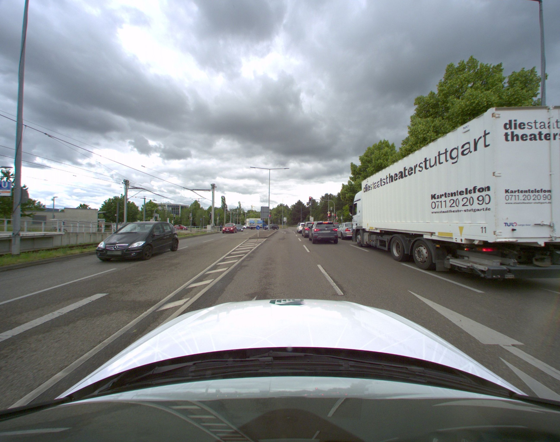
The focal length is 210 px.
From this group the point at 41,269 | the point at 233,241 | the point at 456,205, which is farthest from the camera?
the point at 233,241

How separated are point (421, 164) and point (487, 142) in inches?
81.7

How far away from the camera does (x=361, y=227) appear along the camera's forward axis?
1175 cm

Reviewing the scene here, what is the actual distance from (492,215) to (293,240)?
13.7 meters

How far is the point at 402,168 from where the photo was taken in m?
7.41

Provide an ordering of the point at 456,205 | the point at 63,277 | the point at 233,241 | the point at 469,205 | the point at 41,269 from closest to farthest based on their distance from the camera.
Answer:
the point at 469,205, the point at 456,205, the point at 63,277, the point at 41,269, the point at 233,241

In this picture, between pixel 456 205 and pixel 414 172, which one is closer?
pixel 456 205

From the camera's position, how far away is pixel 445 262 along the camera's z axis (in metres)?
5.73

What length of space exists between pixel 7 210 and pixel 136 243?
106 ft

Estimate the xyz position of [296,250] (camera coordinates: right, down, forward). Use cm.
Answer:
(64, 159, 1082)

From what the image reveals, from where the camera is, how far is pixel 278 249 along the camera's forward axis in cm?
1164

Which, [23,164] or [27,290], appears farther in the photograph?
[23,164]

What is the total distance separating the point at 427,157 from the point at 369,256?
14.1 ft

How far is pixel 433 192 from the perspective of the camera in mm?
5776

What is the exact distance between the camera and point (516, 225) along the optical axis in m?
4.12

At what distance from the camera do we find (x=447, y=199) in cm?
530

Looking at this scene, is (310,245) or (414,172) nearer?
(414,172)

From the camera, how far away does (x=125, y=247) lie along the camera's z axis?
8.47 metres

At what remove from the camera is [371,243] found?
417 inches

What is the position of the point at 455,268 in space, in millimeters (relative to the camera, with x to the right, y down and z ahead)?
(4539, 1276, 5529)

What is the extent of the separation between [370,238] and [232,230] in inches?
970

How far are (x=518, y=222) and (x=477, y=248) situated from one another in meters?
0.84

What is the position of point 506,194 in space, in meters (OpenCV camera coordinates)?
(4.40, -0.50, 4.13)
